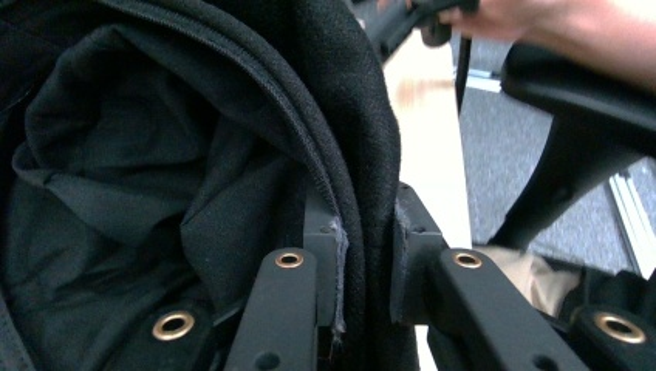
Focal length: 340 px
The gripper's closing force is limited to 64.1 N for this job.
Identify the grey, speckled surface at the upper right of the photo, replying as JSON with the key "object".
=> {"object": "carpeted floor"}
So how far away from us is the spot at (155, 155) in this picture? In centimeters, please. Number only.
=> 17.0
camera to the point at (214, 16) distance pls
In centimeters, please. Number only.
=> 8.6
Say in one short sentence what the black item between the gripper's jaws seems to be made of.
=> It seems to be made of soft fabric.
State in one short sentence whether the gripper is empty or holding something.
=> The gripper is holding the edge of something black.
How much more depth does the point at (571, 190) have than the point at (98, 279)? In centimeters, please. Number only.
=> 20.1
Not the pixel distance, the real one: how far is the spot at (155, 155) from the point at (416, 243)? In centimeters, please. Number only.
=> 14.6
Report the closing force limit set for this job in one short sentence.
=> The closing force limit is 64.1 N.
